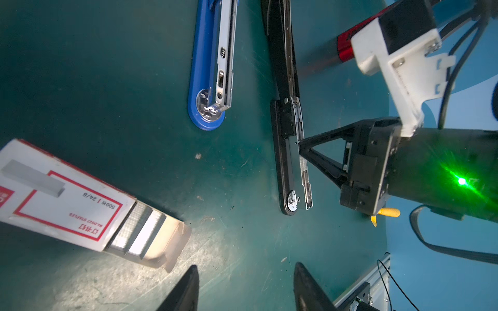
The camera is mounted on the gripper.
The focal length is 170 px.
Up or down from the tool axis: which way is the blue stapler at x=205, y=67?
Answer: Up
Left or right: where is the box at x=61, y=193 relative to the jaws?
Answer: Left
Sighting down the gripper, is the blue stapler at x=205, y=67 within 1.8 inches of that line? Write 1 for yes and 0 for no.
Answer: 0
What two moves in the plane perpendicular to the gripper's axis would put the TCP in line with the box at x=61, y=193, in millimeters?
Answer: 112 millimeters left; 27 millimeters up
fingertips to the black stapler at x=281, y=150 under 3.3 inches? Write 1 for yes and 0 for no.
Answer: 0
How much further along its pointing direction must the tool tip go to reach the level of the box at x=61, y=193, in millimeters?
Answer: Around 29 millimeters
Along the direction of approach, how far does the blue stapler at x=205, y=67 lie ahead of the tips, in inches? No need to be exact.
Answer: Around 5 inches
